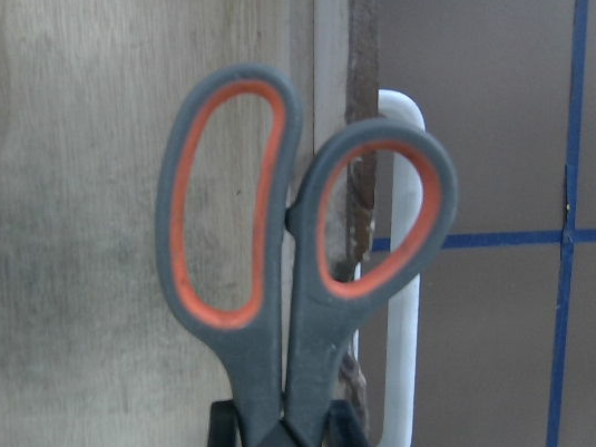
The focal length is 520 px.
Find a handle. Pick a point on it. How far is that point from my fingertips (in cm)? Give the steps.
Where the fingertips would meet: at (280, 434), depth ~ 16.0 cm
Handle: at (243, 336), depth ~ 13.8 cm
Ahead = object depth - fingertip depth = 13.8 - 16.0 = -2.2 cm
Right of the fingertips ~ -1.2 cm
Down from the fingertips ~ -3.4 cm
Distance = sqrt(ahead**2 + right**2 + down**2) = sqrt((-2.2)**2 + (-1.2)**2 + (-3.4)**2) = 4.2 cm
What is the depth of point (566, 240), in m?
0.372
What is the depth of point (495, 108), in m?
0.351
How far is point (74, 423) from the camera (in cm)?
22.7
